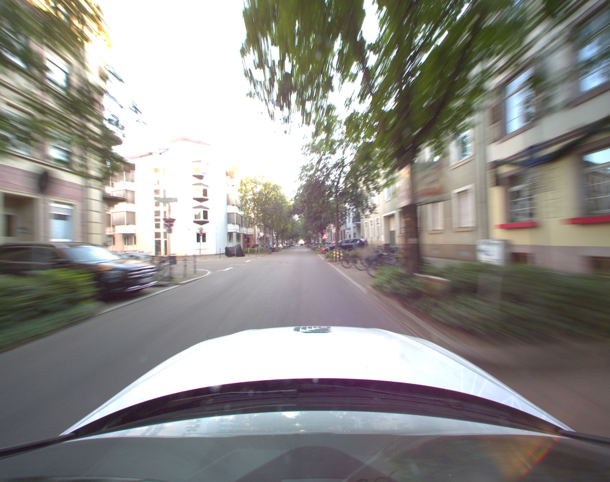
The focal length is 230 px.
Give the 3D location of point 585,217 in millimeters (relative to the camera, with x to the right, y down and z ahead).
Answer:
(7988, -626, 6609)

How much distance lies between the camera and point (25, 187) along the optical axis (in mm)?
9435

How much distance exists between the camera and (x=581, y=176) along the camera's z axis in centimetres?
698

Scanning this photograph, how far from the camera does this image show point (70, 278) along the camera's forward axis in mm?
5142

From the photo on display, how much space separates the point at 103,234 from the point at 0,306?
37.6 ft

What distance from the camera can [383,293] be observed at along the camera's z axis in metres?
5.50

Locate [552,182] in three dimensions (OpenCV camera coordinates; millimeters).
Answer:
(8185, -1881, 7686)

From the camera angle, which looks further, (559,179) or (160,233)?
(160,233)

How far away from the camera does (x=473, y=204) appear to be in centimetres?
1124

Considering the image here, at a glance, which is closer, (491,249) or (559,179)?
(559,179)

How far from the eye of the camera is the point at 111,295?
6.37m

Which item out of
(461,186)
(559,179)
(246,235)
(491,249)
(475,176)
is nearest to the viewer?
(559,179)

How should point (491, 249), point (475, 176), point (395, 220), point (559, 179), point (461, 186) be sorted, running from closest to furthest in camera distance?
1. point (559, 179)
2. point (491, 249)
3. point (475, 176)
4. point (461, 186)
5. point (395, 220)

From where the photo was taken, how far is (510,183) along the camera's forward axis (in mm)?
9401

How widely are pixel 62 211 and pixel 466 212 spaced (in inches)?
791

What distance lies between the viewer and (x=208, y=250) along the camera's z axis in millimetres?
29019

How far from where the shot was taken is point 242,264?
55.1 feet

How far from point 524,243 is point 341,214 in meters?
25.7

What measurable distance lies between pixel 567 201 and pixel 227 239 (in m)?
34.3

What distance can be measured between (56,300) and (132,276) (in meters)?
2.02

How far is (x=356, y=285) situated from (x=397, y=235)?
45.9ft

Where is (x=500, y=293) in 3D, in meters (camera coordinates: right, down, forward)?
(3.34, 0.93, 3.99)

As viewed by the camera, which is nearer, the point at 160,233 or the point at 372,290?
the point at 372,290
